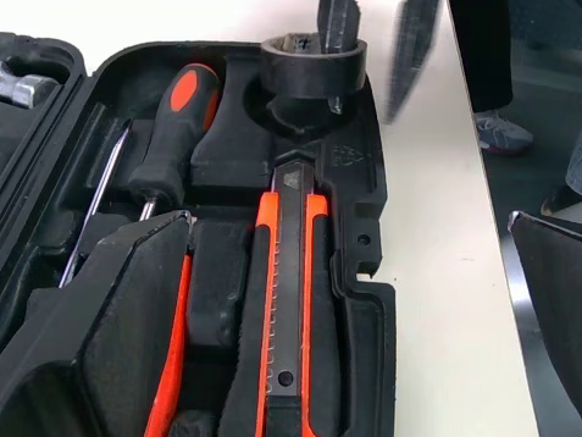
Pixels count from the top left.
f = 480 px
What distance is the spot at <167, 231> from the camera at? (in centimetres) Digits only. 9.3
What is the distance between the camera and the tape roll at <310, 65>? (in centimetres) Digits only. 19.7
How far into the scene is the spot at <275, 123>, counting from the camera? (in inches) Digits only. 9.2
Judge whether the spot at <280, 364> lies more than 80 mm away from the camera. yes
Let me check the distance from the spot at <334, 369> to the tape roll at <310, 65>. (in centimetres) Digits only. 11.9
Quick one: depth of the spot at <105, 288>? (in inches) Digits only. 2.8
